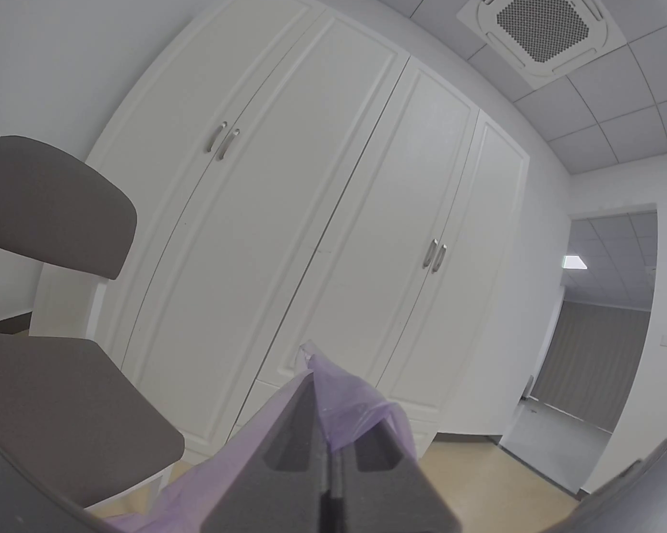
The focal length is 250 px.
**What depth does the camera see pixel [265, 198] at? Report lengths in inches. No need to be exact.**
Roughly 27 inches

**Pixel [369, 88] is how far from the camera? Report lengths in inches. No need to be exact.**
Roughly 30 inches

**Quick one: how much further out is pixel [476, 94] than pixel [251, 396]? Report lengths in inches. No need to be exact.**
Roughly 35 inches

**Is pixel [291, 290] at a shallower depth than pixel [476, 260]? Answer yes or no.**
Yes

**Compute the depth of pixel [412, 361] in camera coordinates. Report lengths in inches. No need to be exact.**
Roughly 34 inches

